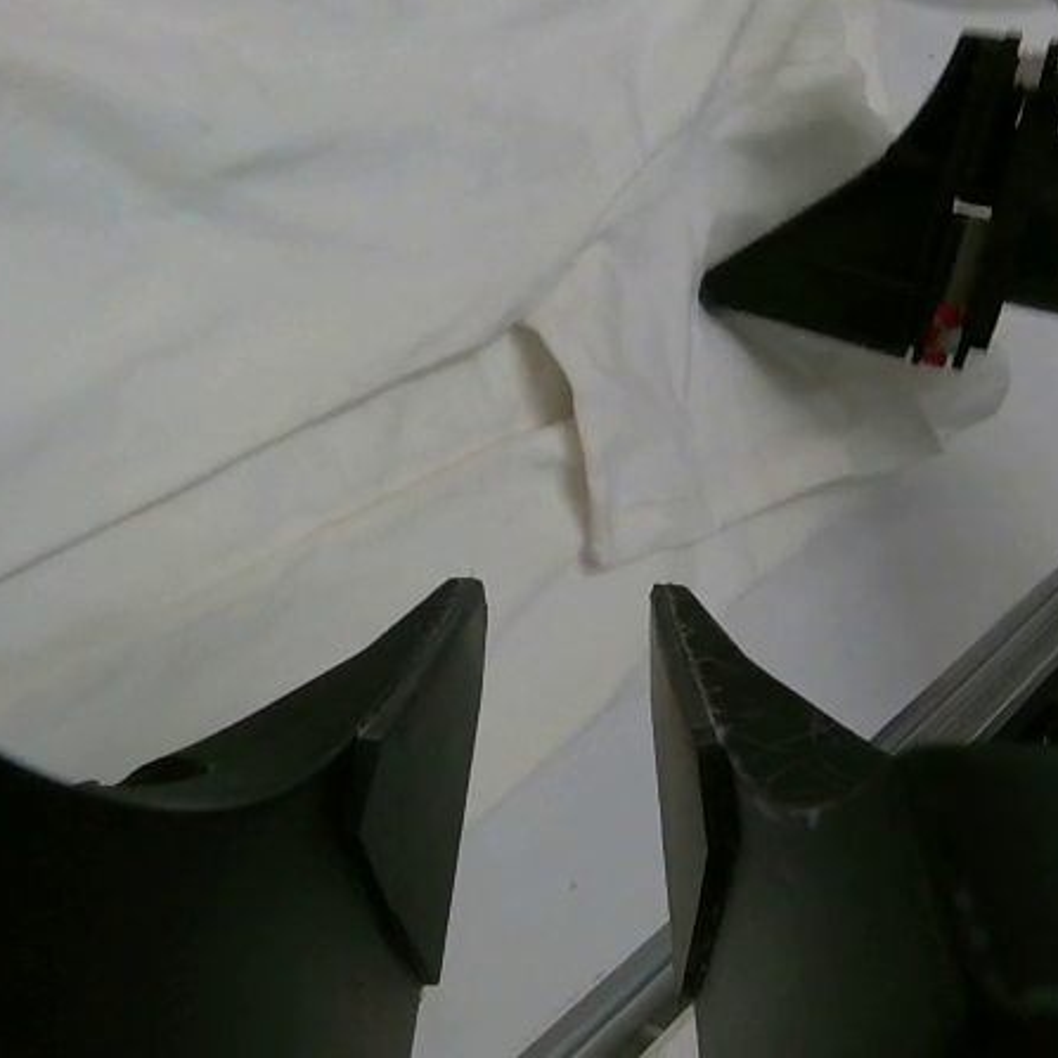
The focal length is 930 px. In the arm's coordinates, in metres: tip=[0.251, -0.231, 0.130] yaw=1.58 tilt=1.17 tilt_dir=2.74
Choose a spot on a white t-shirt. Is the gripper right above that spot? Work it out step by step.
White t-shirt: at (216, 207)
Spot straight below the gripper: (263, 604)
Offset right in the picture ≈ -0.019 m
Offset up in the picture ≈ 0.098 m
Picture right, in the arm's axes = (cos(yaw), sin(yaw)) = (cos(1.58), sin(1.58)) = (-0.009, 1.000)
Picture up, in the arm's axes = (-sin(yaw), cos(yaw)) = (-1.000, -0.009)
Move = offset right · picture right + offset up · picture up = -0.019 · (-0.009, 1.000) + 0.098 · (-1.000, -0.009) = (-0.098, -0.020) m
Target = tip + move = (0.251, -0.231) + (-0.098, -0.020) = (0.153, -0.251) m
Length of the move = √((-0.098)² + (-0.020)²) = 0.100 m
Lined up (within 0.02 m)? 0.100 ≥ 0.02, so no
